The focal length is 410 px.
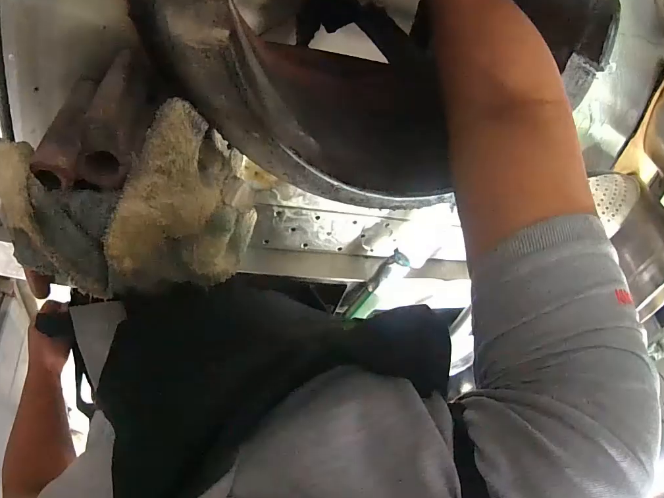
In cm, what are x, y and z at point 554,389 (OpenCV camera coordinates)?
(10.8, 6.8, 16.2)

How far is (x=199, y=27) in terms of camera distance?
206mm

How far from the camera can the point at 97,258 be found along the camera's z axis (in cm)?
23.1

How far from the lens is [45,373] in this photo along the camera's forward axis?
1.363 ft

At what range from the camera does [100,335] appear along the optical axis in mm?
446

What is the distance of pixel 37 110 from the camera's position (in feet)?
0.937

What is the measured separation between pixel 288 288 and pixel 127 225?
0.307 m

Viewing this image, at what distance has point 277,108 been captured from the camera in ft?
0.934

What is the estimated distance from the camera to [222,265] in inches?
12.11

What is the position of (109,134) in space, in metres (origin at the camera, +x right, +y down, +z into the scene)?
(-0.132, -0.068, 0.209)

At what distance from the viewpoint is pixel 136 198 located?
0.746 feet

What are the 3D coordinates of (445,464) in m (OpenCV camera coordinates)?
(0.059, 0.101, 0.167)

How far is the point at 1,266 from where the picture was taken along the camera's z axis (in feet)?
1.257
